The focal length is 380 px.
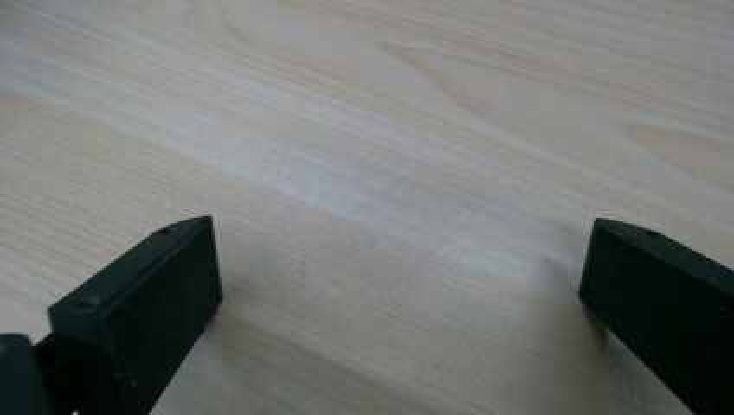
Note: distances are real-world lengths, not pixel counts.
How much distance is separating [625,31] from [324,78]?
0.127m

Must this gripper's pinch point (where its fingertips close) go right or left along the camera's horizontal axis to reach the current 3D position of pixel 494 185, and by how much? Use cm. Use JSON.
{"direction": "right", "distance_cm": 3.3}

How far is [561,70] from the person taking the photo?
146 mm

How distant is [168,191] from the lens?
0.402 feet

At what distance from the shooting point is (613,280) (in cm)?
8.0

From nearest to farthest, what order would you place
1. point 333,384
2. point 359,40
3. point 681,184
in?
point 333,384 → point 681,184 → point 359,40

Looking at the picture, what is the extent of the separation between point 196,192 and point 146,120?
0.037m

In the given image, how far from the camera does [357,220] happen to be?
4.65 inches

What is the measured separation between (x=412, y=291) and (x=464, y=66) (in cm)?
9.2

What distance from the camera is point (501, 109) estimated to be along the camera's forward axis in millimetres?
138

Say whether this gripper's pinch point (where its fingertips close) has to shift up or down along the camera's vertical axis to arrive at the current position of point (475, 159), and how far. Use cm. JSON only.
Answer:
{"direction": "up", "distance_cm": 2.3}

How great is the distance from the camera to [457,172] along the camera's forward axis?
126mm

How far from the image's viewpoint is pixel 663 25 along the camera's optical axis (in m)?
0.157

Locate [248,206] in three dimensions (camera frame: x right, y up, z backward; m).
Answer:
(-0.038, 0.000, -0.120)

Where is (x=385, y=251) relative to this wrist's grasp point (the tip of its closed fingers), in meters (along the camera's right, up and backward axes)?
(-0.003, -0.007, -0.001)

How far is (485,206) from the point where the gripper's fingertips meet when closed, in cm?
3.1

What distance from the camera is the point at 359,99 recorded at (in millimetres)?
139

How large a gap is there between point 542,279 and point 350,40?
4.45 inches

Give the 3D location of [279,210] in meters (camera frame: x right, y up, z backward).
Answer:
(-0.028, -0.001, -0.120)

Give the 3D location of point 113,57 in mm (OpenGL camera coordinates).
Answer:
(-100, 59, -148)

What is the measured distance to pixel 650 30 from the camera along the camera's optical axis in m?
0.156

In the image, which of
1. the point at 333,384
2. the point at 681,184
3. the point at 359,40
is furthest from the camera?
the point at 359,40

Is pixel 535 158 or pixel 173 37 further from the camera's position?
pixel 173 37

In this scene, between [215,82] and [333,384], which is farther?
[215,82]

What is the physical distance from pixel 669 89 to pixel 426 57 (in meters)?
0.093

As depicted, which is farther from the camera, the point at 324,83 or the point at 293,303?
the point at 324,83

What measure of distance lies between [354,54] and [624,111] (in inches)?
4.08
